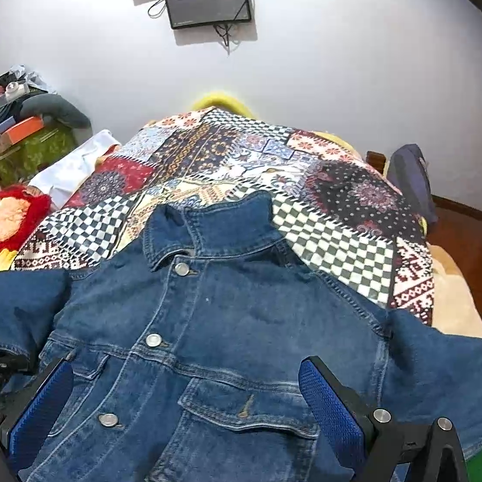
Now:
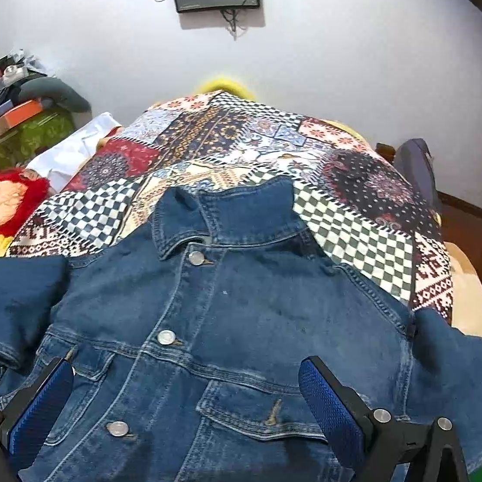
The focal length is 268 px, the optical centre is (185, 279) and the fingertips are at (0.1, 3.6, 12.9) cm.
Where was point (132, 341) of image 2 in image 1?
[123, 344]
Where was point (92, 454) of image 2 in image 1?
[84, 441]
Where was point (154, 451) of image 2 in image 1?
[139, 438]
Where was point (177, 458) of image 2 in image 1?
[159, 445]
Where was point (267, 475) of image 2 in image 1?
[238, 462]
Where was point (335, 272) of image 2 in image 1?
[310, 279]
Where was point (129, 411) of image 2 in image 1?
[119, 405]
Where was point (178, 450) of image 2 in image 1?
[161, 438]
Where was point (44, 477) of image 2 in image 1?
[41, 461]
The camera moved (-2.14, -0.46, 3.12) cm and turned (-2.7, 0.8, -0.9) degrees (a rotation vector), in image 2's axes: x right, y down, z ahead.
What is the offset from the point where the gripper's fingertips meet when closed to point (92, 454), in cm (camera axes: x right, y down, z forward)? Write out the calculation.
Same point in image 1: (84, 441)
Lens distortion: too large to triangulate
Estimated depth ≈ 16.4 cm
Right of the camera ≈ -7.2 cm
Down from the camera ≈ 13.5 cm
From the fingertips = (right, down, depth) - fingertips = (-7.2, 13.5, 16.4) - (0.1, 3.6, 12.9) = (-7.3, 9.9, 3.5) cm
Between the fingers? no
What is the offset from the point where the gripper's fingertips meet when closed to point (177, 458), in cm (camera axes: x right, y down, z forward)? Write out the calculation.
Same point in image 1: (159, 445)
Lens distortion: too large to triangulate
Estimated depth ≈ 17.2 cm
Right of the camera ≈ -0.6 cm
Down from the camera ≈ 13.7 cm
From the fingertips = (right, down, depth) - fingertips = (-0.6, 13.7, 17.2) - (0.1, 3.6, 12.9) = (-0.7, 10.1, 4.3) cm
Between the fingers? no
